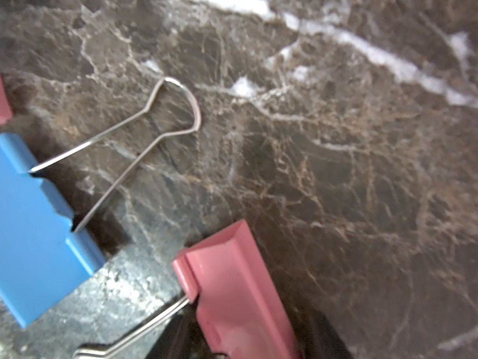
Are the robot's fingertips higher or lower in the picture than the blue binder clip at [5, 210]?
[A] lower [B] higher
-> [A]
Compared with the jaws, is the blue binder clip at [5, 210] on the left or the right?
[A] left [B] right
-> [A]
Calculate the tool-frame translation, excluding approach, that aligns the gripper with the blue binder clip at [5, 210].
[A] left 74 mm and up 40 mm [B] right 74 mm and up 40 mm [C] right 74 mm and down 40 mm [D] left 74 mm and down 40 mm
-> [A]
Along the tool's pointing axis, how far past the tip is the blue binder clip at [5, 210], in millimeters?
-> 8 mm
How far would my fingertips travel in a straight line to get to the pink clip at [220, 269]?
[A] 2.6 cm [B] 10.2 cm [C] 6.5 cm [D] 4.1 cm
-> [A]
